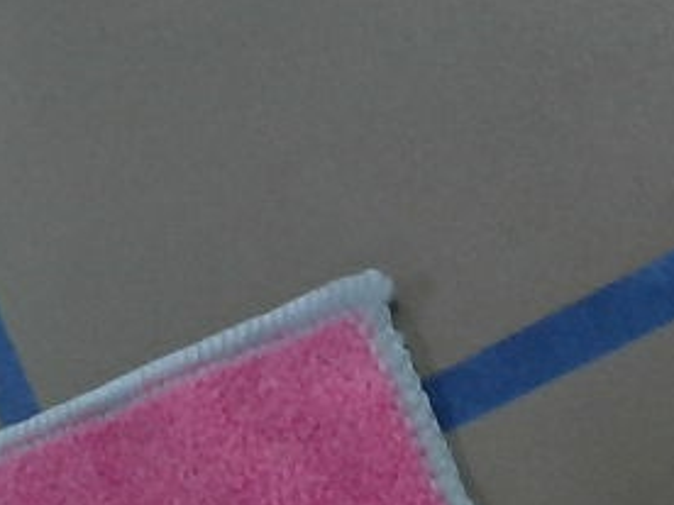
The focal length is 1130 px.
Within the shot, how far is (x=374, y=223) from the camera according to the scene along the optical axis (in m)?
0.21

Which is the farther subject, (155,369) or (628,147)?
(155,369)

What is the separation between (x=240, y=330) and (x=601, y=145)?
0.08 meters

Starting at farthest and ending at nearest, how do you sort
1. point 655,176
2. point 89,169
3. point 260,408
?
point 89,169 > point 260,408 > point 655,176

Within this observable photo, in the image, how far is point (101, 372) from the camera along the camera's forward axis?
0.769 ft

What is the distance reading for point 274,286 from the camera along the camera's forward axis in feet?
0.72

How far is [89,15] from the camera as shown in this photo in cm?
24.4

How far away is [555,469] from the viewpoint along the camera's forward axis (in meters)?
0.20

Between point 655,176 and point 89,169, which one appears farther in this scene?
point 89,169

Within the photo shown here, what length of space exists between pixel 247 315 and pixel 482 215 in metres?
0.05

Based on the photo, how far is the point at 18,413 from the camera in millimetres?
241

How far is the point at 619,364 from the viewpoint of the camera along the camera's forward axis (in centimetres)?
19.5

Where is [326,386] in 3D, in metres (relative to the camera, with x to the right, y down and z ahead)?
(-0.002, 0.026, 0.212)

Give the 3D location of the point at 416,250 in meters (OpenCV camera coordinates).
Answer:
(0.015, 0.000, 0.211)

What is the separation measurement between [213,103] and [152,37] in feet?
0.07

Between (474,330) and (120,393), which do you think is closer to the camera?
(474,330)

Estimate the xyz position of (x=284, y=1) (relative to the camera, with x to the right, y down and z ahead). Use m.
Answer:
(-0.010, -0.049, 0.226)

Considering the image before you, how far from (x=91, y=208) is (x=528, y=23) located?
0.10m

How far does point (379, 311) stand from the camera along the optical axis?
0.21m

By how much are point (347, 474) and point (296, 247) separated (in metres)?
0.04

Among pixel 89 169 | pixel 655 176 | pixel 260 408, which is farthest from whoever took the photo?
pixel 89 169

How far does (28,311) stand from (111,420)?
1.28 inches

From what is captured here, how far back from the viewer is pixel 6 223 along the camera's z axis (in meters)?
0.25
